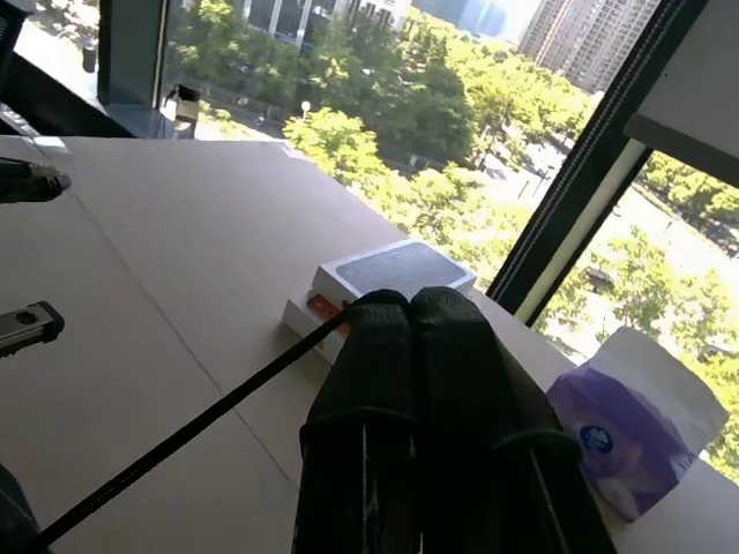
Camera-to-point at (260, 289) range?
It's roughly 45.6 cm from the lens.

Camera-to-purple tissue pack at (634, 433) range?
It's roughly 40.0 cm from the lens.

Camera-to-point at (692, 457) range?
It's roughly 37.6 cm from the lens.

